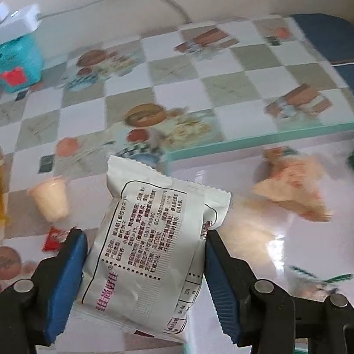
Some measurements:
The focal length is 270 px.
<question>What's the z-distance of the pale crumpled pack at 292,189 from the camera, in cm?</question>
<answer>Approx. 17.2 centimeters</answer>
<question>What's the range from the camera to the white pack at 153,249, in cm?</question>
<answer>Approx. 10.8 centimeters</answer>
<question>Looking at the picture, what's the actual width of the white pack at 153,249, in cm?</question>
<answer>Approx. 4.8 centimeters</answer>
<question>Now find how far the pale crumpled pack at 292,189 is from the white pack at 153,249. [cm]</question>
<answer>Approx. 12.5 centimeters</answer>
